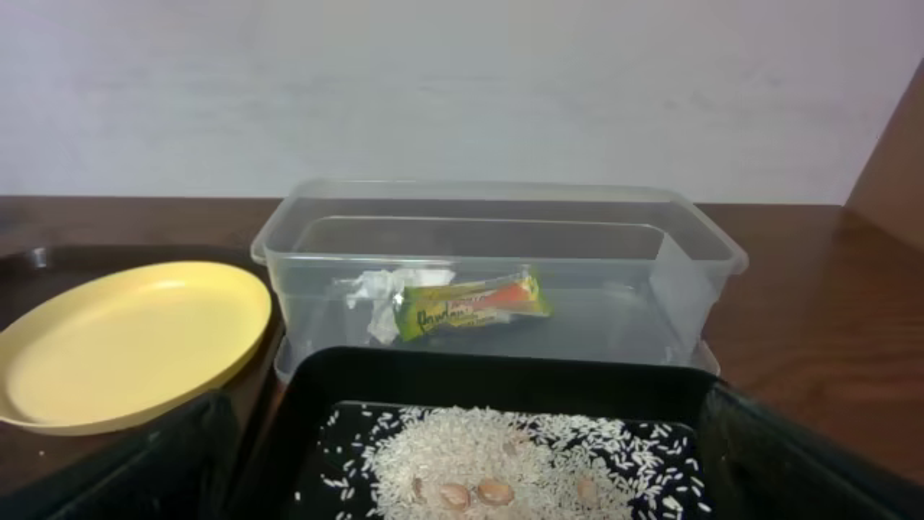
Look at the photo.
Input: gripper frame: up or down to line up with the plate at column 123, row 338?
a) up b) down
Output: b
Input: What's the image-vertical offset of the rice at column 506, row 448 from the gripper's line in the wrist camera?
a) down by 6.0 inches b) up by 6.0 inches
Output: a
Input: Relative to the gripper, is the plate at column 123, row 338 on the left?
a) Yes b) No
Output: a
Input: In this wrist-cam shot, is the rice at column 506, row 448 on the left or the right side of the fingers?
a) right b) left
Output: a
